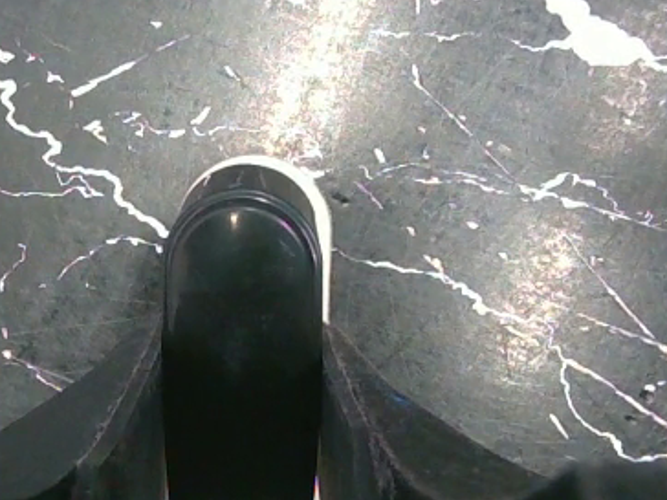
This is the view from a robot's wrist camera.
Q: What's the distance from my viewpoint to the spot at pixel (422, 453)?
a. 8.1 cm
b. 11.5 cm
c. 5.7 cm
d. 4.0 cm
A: a. 8.1 cm
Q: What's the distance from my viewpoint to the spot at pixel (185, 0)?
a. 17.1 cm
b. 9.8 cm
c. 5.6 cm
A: a. 17.1 cm
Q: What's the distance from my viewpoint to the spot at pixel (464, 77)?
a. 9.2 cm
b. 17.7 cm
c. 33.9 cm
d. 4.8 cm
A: b. 17.7 cm
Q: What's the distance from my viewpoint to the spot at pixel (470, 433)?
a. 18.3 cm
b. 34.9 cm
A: a. 18.3 cm
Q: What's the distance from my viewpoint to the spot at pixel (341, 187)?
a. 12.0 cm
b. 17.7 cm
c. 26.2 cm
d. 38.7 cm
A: b. 17.7 cm
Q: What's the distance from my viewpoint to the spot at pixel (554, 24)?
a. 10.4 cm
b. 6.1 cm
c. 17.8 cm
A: c. 17.8 cm
